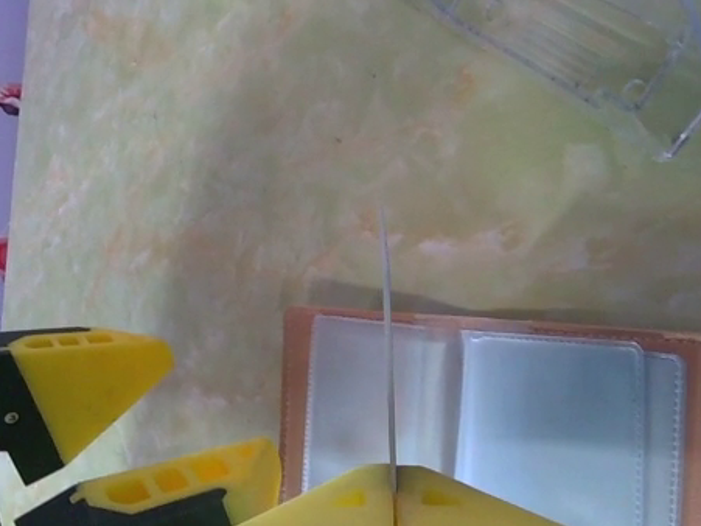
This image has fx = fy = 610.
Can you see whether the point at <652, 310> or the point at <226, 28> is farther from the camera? point at <226, 28>
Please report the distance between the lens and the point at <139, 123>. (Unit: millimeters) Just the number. 405
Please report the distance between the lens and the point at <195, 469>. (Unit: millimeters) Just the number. 179
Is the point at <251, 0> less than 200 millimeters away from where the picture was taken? No.
